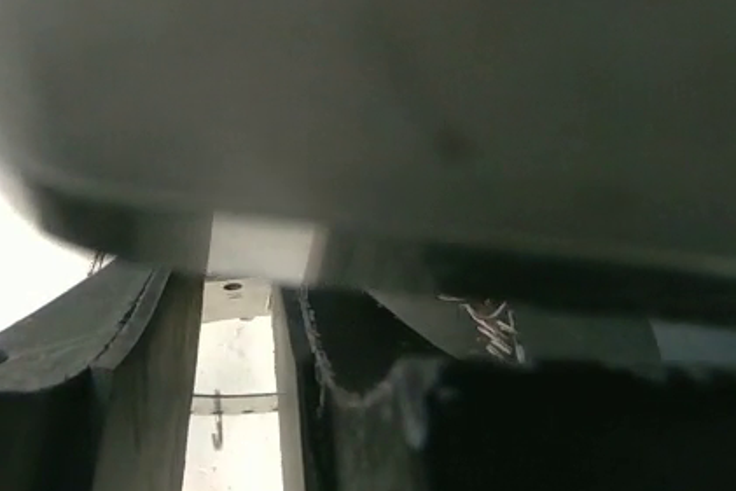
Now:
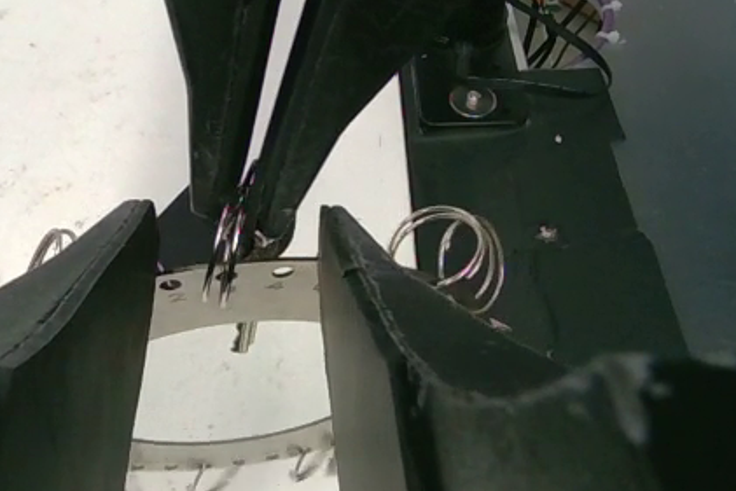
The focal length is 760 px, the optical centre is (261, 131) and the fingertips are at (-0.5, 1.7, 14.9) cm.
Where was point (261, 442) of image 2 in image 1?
[228, 401]
